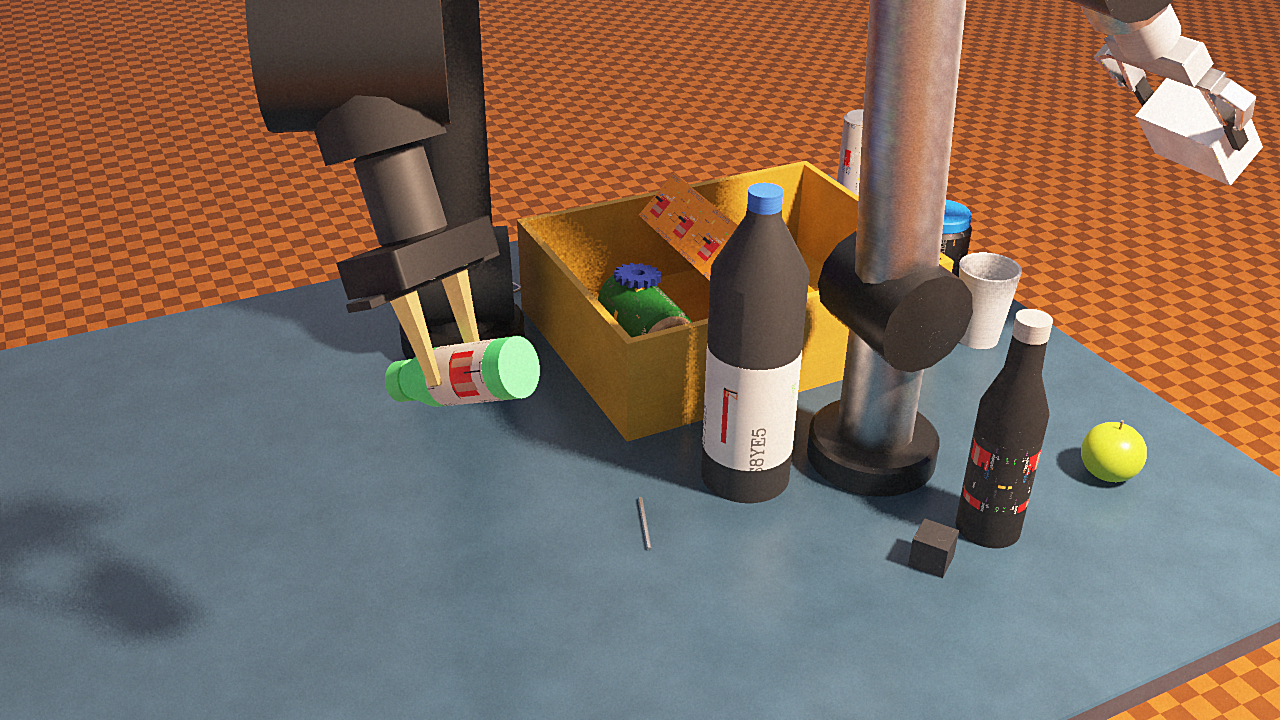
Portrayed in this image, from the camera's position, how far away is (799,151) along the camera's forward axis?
11.641 feet

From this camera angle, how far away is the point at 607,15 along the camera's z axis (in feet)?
15.236

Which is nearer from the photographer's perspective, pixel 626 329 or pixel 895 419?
pixel 895 419

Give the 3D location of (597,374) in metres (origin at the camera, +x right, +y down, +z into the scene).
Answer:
(-0.045, 0.015, 1.265)

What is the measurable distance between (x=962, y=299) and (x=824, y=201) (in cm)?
46.4

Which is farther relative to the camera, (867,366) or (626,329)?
(626,329)

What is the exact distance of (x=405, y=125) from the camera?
2.510ft

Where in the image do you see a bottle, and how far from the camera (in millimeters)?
(469, 373), 801 millimeters

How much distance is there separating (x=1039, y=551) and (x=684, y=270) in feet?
1.994

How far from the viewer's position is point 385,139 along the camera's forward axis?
2.496 ft

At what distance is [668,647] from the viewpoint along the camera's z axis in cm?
99.4

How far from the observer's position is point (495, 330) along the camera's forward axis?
1.346 m

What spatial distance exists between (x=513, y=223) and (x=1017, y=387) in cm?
225.1

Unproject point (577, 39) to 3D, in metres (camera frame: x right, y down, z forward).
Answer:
(-0.231, -1.186, 4.398)

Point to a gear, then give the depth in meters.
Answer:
(637,275), 1.355 meters

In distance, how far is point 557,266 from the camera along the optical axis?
1.299 metres

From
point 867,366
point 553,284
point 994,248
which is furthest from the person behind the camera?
point 994,248

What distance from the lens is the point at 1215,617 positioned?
102.8 cm

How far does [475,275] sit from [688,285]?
1.052 ft
